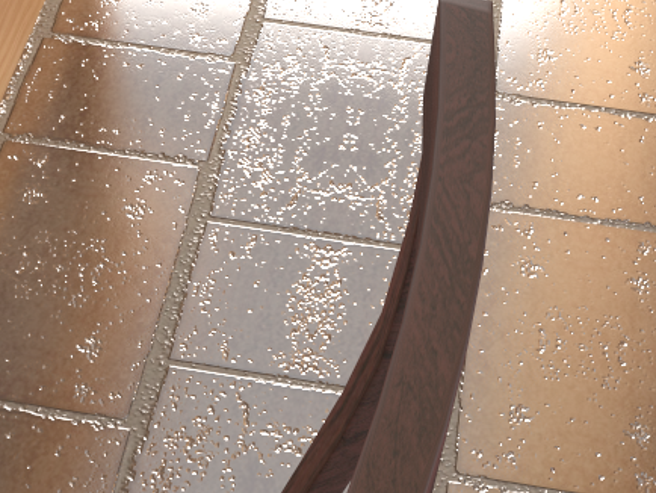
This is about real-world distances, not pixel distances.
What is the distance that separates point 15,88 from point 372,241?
708mm

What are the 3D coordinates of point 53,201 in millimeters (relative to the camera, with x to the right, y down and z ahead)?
(-452, -74, 2201)

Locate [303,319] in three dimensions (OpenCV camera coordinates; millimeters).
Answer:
(-39, 113, 2067)

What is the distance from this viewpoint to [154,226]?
218 cm

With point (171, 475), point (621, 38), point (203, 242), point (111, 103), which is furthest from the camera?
point (621, 38)

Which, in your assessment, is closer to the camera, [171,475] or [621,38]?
[171,475]

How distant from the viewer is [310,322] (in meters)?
2.06

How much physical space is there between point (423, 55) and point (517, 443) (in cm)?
86

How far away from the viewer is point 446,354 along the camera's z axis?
36 centimetres

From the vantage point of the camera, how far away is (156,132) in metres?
2.33

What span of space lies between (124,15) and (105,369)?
83 cm

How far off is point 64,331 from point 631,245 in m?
0.92

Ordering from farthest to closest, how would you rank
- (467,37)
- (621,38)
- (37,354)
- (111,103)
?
(621,38)
(111,103)
(37,354)
(467,37)

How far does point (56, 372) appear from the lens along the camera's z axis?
1.97m

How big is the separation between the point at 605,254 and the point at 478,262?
1858 millimetres

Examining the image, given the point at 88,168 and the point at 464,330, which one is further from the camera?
the point at 88,168

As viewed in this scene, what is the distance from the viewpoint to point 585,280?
2158 millimetres

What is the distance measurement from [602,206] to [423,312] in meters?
1.95

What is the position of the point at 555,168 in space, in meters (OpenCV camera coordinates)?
(0.39, -0.13, 2.33)

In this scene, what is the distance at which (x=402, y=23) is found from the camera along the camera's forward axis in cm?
256

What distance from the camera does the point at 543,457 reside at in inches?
75.7

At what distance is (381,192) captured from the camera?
2.26 m

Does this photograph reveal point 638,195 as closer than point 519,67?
Yes
